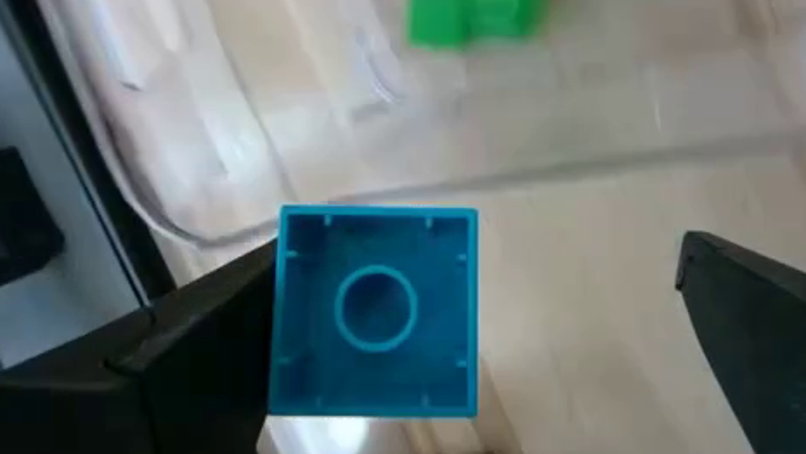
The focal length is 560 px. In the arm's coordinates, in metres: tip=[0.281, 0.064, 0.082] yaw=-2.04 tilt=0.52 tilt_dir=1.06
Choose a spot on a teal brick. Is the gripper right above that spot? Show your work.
Teal brick: pixel (378, 309)
Going straight down, the gripper lands at: (495, 256)
Error right in the picture ≈ -0.004 m
Error up in the picture ≈ 0.004 m
Picture right, in the arm's axes = (cos(yaw), sin(yaw)) = (cos(-2.04), sin(-2.04)) = (-0.452, -0.892)
Picture up, in the arm's axes = (-sin(yaw), cos(yaw)) = (0.892, -0.452)
Move = error right · picture right + error up · picture up = -0.004 · (-0.452, -0.892) + 0.004 · (0.892, -0.452) = (0.005, 0.002) m
Target = tip + move = (0.281, 0.064) + (0.005, 0.002) = (0.286, 0.066) m
Length of the move = √(0.005² + 0.002²) = 0.005 m
Lined up (within 0.02 m)? 0.005 < 0.02, so yes
